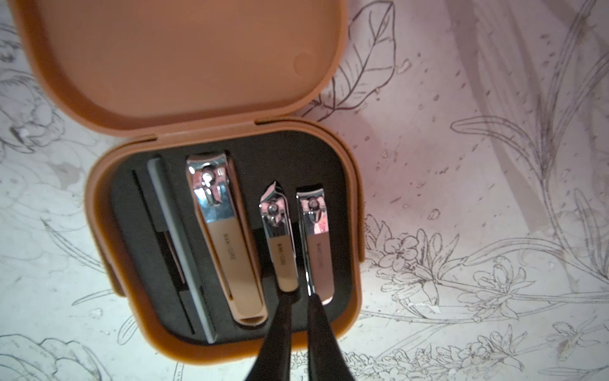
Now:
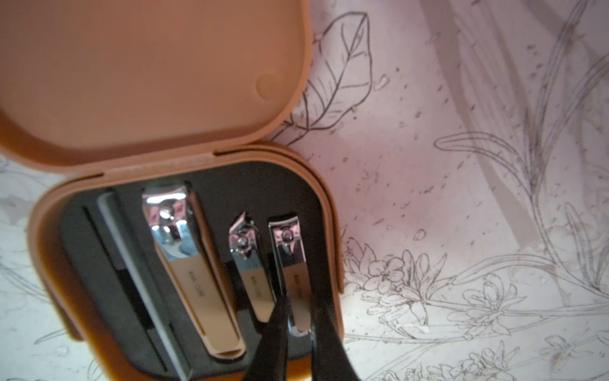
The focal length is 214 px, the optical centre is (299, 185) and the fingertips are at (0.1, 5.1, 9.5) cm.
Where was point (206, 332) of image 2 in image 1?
[234, 296]
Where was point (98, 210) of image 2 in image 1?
[147, 173]
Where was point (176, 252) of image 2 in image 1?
[214, 214]
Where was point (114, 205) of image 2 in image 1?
[160, 170]
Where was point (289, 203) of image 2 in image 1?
[317, 174]
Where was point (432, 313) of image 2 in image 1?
[443, 293]
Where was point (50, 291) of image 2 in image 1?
[101, 248]
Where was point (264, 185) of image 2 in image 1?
[296, 155]
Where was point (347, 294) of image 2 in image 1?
[363, 270]
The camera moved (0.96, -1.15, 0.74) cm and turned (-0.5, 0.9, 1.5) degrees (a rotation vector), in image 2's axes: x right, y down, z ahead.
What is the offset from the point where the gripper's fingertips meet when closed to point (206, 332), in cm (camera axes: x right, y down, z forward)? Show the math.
Match in image 1: (234, 296)
Lens distortion: small
Without the rotation = (234, 296) rotated by (0.5, -0.9, -1.5) degrees = (234, 296)
Disparity in y = 296 - 332 = -36 px
Pixels from centre = 296 - 185 = 111 px
Depth = (focal length · move down - pixels from centre · move ahead) / disparity = (214 · (-1.15) - 111 · 0.74) / (-36) = (-246.1 - 82.14) / (-36) = -328.24 / (-36) = 9.1 cm
Right of the camera ≈ -4.0 cm
Down from the camera ≈ 5.8 cm
Offset = (right, down, depth) - fingertips = (-4.0, 5.8, 9.1) - (0.1, 5.1, 9.5) = (-4.1, 0.7, -0.4) cm
Between the fingers? maybe
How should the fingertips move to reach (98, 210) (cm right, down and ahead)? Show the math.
Match in image 1: (147, 173)
Lens distortion: small
Without the rotation = (147, 173) rotated by (0.5, -0.9, -1.5) degrees = (142, 175)
Disparity in x = 142 - 98 = 44 px
Pixels from centre = 142 - 299 = -157 px
Depth = (focal length · move right - pixels from centre · move ahead) / disparity = (214 · 0.96 - (-157) · 0.74) / 44 = (205.44 - (-116.18)) / 44 = 321.62 / 44 = 7.3 cm
Right of the camera = (x - centre x) · depth / focal length = (98 - 299) · 7.3 / 214 = -6.9 cm
Down from the camera = (y - centre y) · depth / focal length = (210 - 185) · 7.3 / 214 = 0.9 cm
Offset = (right, down, depth) - fingertips = (-6.9, 0.9, 7.3) - (0.1, 5.1, 9.5) = (-7.0, -4.2, -2.2) cm
Between the fingers? no
